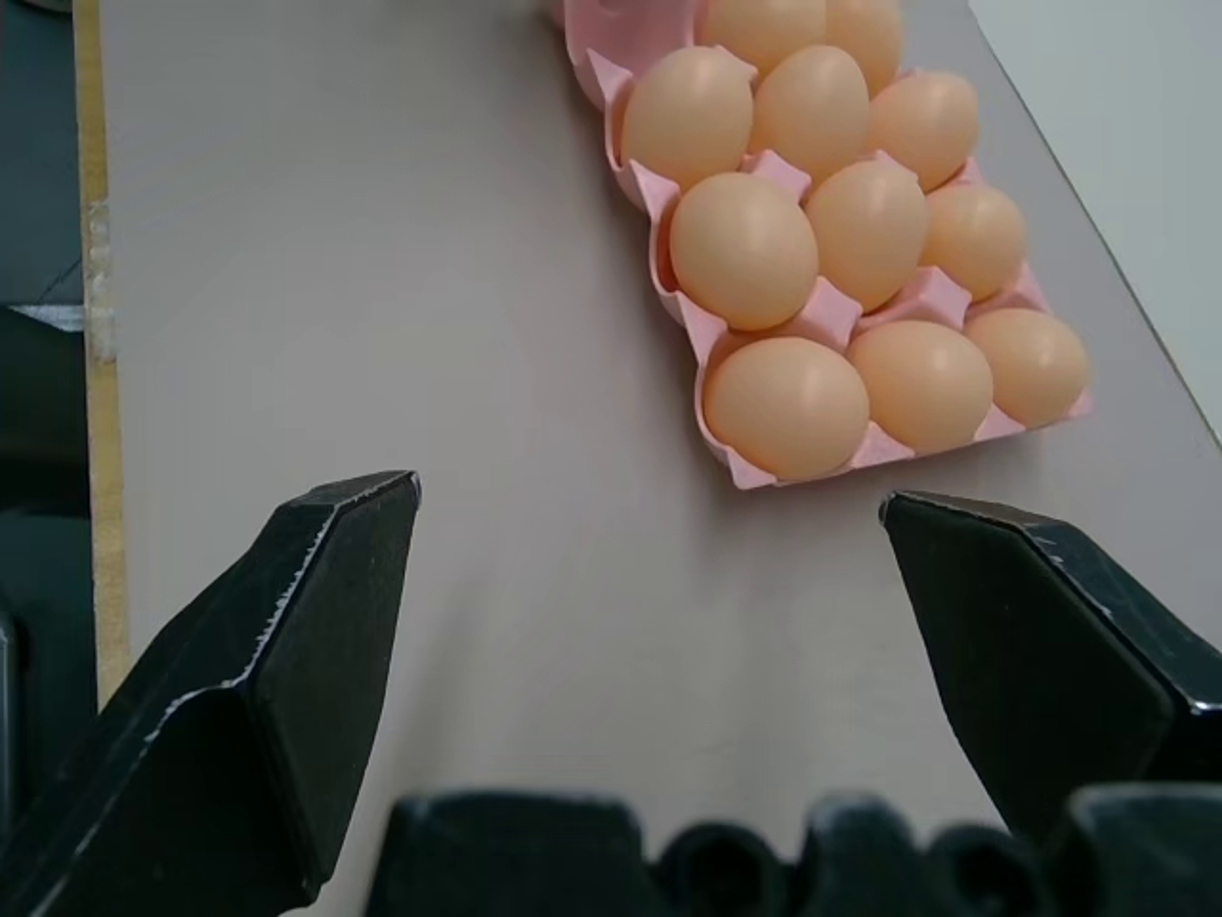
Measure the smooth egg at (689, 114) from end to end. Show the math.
Physical size: about 4.0 cm
Edge pixels: (676, 181), (702, 48)
Size in the image = sqrt((702 - 676)^2 + (181 - 48)^2) = 136 px
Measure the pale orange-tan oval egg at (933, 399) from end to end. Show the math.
Physical size: about 3.9 cm
Edge pixels: (902, 321), (952, 445)
Size in the image = sqrt((952 - 902)^2 + (445 - 321)^2) = 134 px
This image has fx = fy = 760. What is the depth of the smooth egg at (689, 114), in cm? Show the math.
Depth = focal length * physical size / size in the image = 760 * 4.0 / 136 = 22.4 cm
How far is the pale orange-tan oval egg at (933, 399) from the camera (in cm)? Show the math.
Depth = focal length * physical size / size in the image = 760 * 3.9 / 134 = 22.1 cm
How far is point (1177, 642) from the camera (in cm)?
6.2
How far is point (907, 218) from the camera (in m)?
0.226
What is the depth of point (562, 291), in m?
0.252
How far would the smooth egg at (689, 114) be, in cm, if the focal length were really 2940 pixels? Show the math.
Depth = focal length * physical size / size in the image = 2940 * 4.0 / 136 = 86.5 cm
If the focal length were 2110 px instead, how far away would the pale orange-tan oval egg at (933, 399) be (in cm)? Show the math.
Depth = focal length * physical size / size in the image = 2110 * 3.9 / 134 = 61.4 cm
